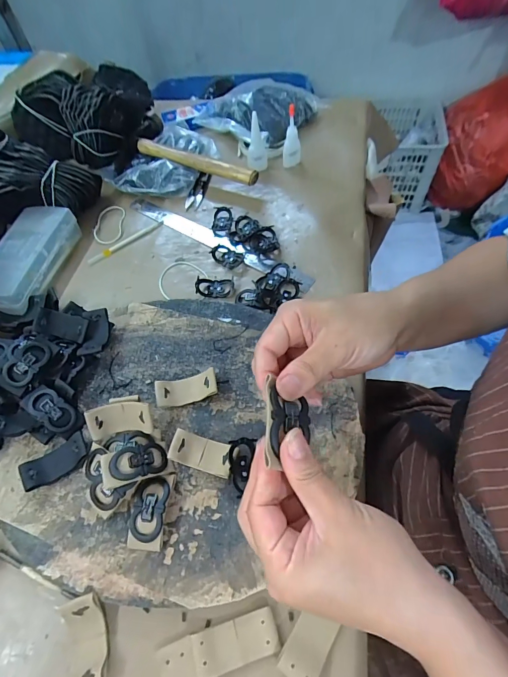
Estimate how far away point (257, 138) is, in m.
0.531
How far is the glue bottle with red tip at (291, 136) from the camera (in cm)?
54.4
